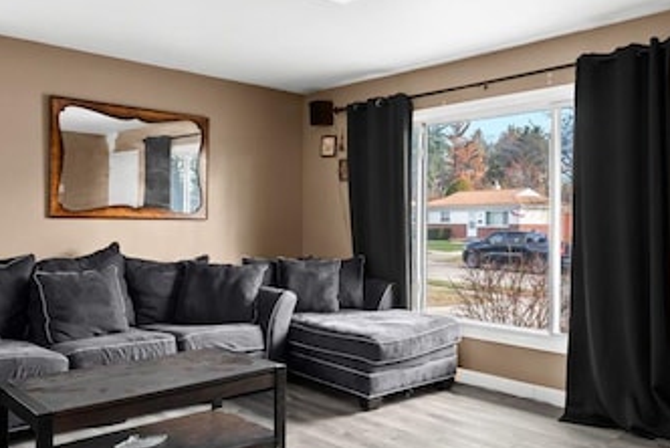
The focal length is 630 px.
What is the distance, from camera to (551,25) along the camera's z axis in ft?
13.0

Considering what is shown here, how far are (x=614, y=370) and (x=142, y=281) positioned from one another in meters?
3.10

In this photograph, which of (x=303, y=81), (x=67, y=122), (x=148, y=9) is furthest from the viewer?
(x=303, y=81)

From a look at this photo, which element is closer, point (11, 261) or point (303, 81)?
point (11, 261)

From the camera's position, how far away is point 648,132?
11.9ft

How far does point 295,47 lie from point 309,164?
1.60 meters

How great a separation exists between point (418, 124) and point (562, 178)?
130 centimetres

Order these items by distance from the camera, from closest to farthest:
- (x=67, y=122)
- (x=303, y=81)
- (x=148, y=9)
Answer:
1. (x=148, y=9)
2. (x=67, y=122)
3. (x=303, y=81)

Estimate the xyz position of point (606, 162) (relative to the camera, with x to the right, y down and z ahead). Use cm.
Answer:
(162, -37, 383)

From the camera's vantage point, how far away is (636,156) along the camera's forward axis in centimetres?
371

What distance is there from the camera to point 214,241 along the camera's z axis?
17.5 ft

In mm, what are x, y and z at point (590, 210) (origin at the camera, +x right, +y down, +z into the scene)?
(1546, -78, 3869)

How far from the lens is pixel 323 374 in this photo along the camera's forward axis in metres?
4.22

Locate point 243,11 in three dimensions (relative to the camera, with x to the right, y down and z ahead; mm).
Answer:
(-545, -1257, 3726)

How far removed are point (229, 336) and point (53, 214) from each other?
1.54 m

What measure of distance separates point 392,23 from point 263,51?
107 centimetres

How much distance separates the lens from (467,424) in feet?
12.2

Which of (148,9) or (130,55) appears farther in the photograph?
(130,55)

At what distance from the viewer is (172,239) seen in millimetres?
5071

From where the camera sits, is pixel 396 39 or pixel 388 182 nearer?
pixel 396 39

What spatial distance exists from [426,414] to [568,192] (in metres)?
1.73

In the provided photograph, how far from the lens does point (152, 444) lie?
3.03 metres

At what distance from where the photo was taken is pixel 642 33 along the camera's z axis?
377 cm
